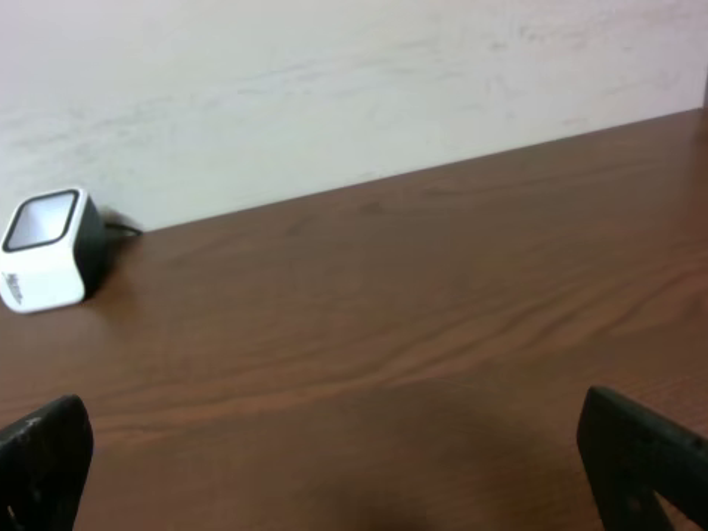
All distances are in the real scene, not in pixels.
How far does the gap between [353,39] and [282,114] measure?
4.34 inches

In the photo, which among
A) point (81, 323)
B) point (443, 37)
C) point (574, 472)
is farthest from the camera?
point (443, 37)

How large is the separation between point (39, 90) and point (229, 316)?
0.33m

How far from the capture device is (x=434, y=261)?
426 mm

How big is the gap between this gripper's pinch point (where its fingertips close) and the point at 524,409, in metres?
0.22

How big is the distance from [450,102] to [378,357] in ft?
1.15

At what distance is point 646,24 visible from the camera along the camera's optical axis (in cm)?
54.8

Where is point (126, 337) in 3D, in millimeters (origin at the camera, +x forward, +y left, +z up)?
(407, 199, -63)

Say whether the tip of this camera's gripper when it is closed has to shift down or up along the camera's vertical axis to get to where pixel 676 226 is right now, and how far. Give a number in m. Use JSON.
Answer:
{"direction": "up", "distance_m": 0.067}

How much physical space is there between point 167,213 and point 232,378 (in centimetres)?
31.1

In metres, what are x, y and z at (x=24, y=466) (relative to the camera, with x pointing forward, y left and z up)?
(0.071, 0.051, -0.031)

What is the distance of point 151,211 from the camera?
572 mm

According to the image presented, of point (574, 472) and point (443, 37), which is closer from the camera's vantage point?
point (574, 472)

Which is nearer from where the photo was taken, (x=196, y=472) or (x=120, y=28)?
(x=196, y=472)

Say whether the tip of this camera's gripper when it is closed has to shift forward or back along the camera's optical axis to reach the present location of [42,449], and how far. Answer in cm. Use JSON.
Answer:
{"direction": "back", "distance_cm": 2.0}

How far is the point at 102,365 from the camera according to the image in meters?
0.38

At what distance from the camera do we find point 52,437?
78 mm

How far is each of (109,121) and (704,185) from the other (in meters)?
0.60

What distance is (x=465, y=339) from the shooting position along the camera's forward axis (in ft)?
1.11

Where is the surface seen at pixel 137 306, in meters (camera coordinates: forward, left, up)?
(0.448, 0.207, -0.039)

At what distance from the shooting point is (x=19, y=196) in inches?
21.23

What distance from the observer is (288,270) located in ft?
1.49

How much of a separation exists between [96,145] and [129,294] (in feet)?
0.61

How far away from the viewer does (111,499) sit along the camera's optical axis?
0.895ft

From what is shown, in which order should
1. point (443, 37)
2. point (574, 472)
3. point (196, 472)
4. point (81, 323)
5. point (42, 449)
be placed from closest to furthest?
point (42, 449) → point (574, 472) → point (196, 472) → point (81, 323) → point (443, 37)

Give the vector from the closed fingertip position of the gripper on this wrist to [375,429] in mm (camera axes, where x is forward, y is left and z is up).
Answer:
(190, -18, -63)

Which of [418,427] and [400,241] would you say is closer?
[418,427]
